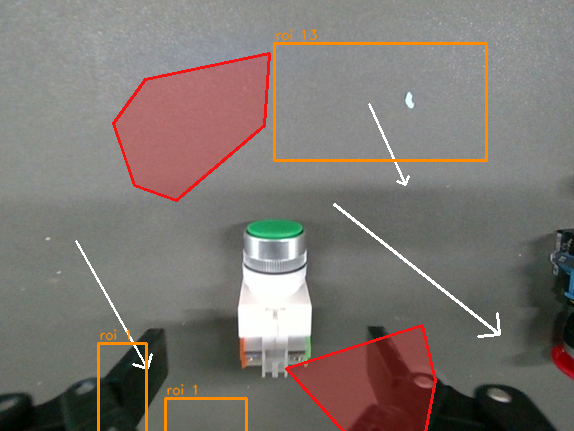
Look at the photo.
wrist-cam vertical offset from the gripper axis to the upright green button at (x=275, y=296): Up: 32 mm
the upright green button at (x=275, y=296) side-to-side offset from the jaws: Right: 5 mm
